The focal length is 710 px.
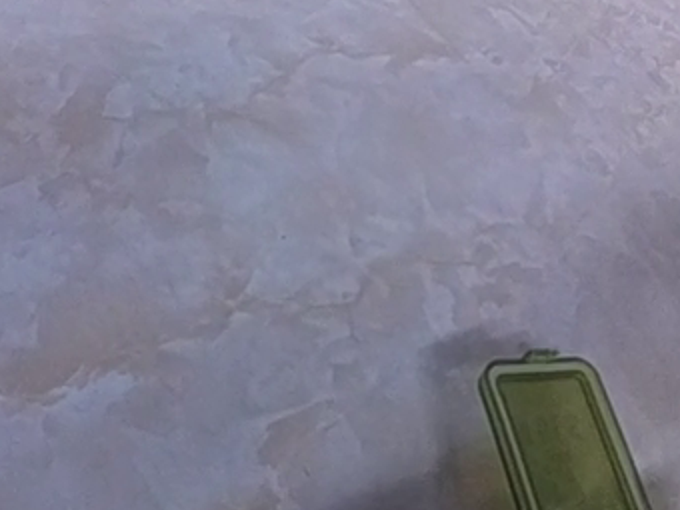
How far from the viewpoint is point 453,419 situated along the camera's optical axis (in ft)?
0.472

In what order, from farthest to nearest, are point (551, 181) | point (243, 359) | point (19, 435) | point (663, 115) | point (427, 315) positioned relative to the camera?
1. point (663, 115)
2. point (551, 181)
3. point (427, 315)
4. point (243, 359)
5. point (19, 435)

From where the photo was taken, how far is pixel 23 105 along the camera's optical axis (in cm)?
15.5

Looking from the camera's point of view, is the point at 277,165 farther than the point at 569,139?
No

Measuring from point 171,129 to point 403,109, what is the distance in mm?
68

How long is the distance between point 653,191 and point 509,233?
7.2 cm

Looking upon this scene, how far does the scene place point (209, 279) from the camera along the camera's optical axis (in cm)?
14.4

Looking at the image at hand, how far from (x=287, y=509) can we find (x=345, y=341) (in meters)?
0.039

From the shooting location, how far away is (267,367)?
0.449 ft

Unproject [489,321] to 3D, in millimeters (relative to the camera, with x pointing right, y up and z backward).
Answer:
(35, -15, -163)

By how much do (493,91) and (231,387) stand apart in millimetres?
137

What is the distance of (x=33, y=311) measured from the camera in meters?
0.127

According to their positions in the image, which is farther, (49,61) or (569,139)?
(569,139)

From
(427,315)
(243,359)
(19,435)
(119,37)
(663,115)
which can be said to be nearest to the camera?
(19,435)

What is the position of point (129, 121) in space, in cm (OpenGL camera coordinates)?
(-5.0, 3.2, -16.3)

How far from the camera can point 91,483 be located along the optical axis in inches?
4.41

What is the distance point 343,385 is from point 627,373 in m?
0.078

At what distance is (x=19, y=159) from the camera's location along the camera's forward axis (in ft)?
0.478

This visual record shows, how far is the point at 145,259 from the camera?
0.465 feet

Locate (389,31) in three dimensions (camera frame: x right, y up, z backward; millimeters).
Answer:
(16, 72, -221)

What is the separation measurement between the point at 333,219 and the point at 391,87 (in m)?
0.058

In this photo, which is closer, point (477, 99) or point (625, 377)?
point (625, 377)

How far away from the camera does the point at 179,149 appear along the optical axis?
16.2cm
